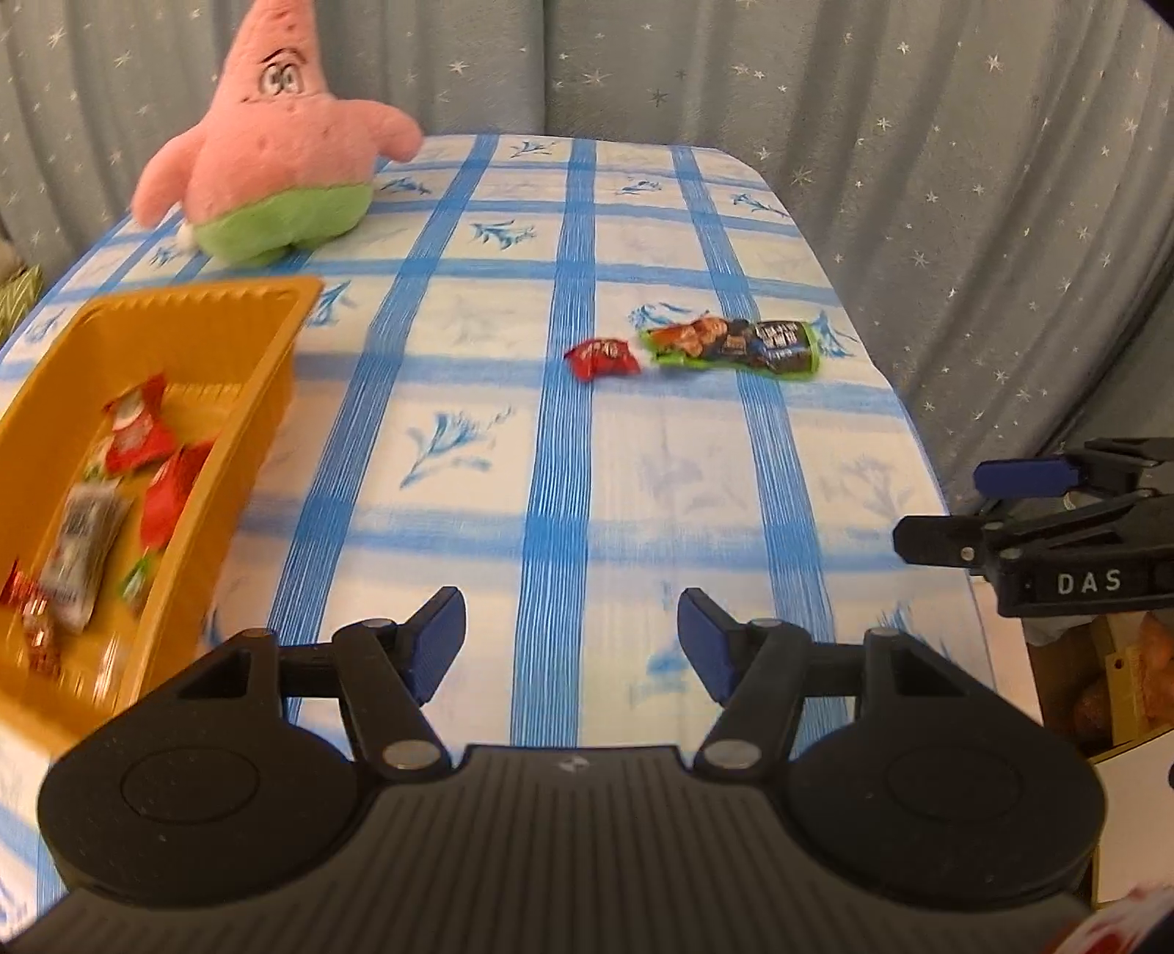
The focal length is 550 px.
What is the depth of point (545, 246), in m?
0.40
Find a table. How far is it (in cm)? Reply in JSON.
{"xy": [661, 478], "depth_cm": 27.2}
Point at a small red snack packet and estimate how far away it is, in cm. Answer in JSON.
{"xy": [602, 358], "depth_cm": 30.6}
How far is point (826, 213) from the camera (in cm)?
70.8
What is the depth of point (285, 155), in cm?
30.2
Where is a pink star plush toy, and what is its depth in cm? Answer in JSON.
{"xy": [279, 155], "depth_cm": 30.0}
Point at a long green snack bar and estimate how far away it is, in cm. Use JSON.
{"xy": [734, 346], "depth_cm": 30.9}
